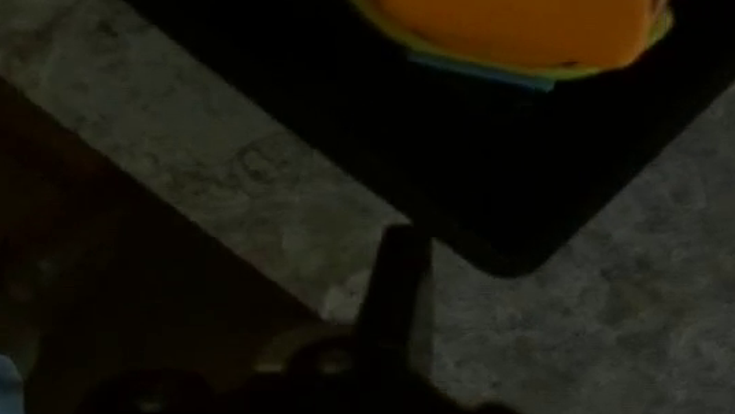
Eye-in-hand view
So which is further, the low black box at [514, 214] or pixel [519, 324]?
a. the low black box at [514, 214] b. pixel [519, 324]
b
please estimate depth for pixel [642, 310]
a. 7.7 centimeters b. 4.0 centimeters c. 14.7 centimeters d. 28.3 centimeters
d
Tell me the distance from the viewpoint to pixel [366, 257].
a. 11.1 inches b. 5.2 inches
a
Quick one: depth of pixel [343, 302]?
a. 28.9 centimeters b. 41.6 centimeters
a
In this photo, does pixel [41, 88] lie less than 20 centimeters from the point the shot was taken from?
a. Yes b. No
b
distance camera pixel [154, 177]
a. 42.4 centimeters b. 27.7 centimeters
b
